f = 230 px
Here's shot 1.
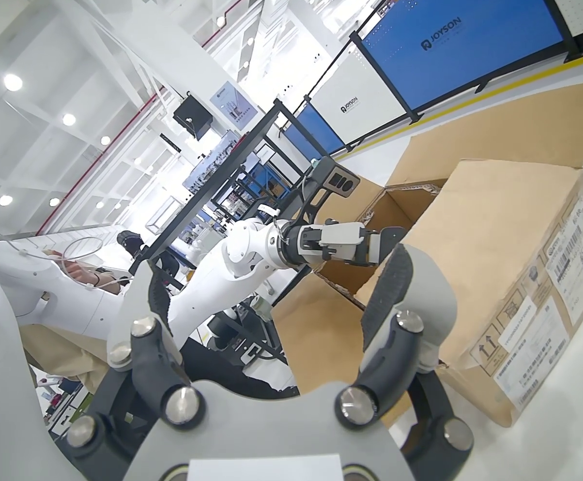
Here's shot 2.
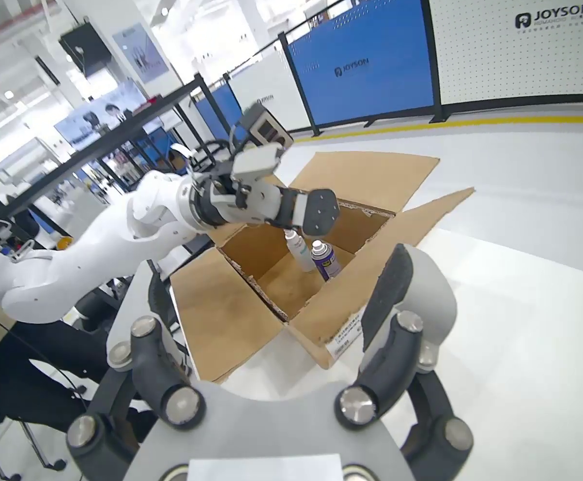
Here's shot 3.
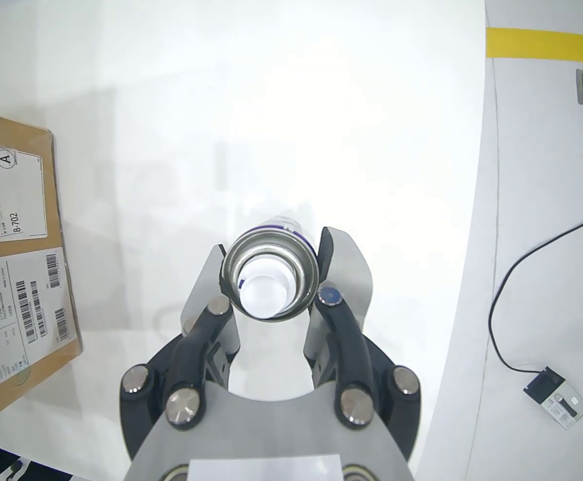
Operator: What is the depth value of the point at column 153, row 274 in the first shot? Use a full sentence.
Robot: The scene depth at the point at column 153, row 274 in the first shot is 0.1 metres.
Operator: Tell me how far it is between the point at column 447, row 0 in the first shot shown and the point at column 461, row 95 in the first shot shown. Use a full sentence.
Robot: The estimated distance from the point at column 461, row 95 in the first shot shown to the point at column 447, row 0 in the first shot shown is 0.9 metres.
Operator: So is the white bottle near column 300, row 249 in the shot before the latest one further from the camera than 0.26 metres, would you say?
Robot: yes
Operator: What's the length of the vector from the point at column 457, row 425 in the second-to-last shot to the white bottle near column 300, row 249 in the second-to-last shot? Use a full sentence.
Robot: Between the point at column 457, row 425 in the second-to-last shot and the white bottle near column 300, row 249 in the second-to-last shot, the distance is 0.5 metres.
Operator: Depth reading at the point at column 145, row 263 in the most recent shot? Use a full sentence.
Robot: Seen from the camera, the point at column 145, row 263 in the most recent shot lies at a depth of 0.2 metres.
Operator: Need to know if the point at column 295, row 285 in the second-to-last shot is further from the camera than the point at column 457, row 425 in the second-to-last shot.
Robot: yes
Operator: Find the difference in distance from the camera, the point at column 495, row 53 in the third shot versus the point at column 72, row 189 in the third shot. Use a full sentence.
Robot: Seen from the camera, the point at column 495, row 53 in the third shot lies further off than the point at column 72, row 189 in the third shot by about 0.5 metres.
